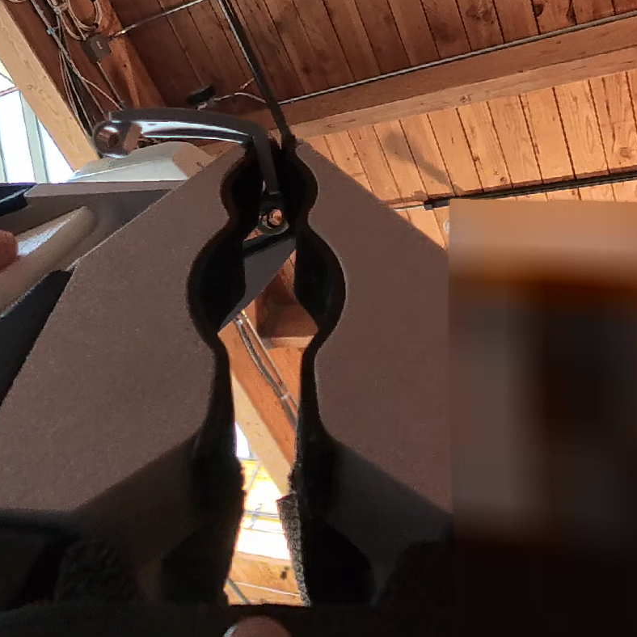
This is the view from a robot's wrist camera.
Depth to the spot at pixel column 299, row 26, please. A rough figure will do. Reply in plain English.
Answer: 263 centimeters or so.
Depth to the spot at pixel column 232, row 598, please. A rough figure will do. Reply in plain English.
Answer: 436 centimeters or so.
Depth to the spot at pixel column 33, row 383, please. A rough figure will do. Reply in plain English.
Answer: 8 centimeters or so.
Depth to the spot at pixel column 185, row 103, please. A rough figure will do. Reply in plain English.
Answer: 311 centimeters or so.
